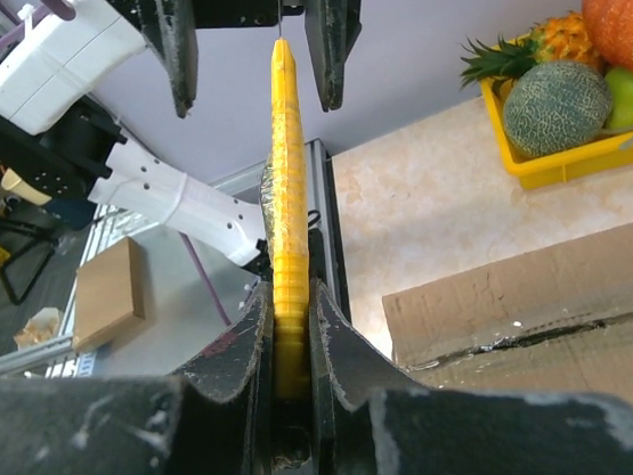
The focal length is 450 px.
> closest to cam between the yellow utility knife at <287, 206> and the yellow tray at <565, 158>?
the yellow utility knife
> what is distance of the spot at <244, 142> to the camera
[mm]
Close to 836 millimeters.
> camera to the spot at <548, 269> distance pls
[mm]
Estimated at 420 millimeters.
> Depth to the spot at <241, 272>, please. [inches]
Maybe 29 inches.
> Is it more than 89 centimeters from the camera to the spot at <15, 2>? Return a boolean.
False
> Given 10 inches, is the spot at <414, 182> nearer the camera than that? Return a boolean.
False
